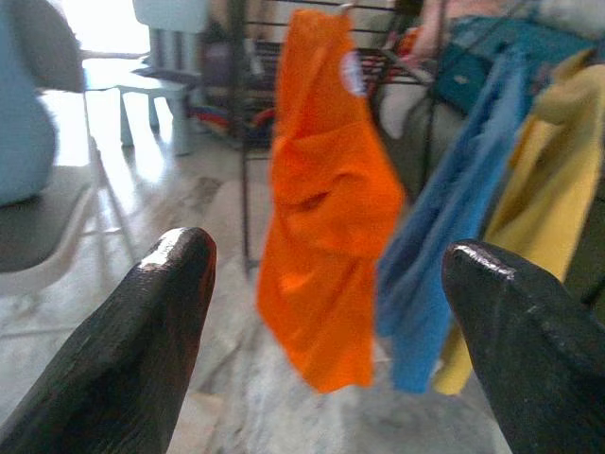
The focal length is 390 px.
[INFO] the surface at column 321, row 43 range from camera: 49 cm
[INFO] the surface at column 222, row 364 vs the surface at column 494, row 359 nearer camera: The surface at column 494, row 359
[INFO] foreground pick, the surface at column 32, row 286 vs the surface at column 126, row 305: The surface at column 126, row 305
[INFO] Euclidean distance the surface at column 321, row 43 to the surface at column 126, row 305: 50 cm
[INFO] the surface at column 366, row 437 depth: 83 cm
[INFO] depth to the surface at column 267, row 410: 85 cm
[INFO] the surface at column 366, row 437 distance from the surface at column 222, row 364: 36 cm
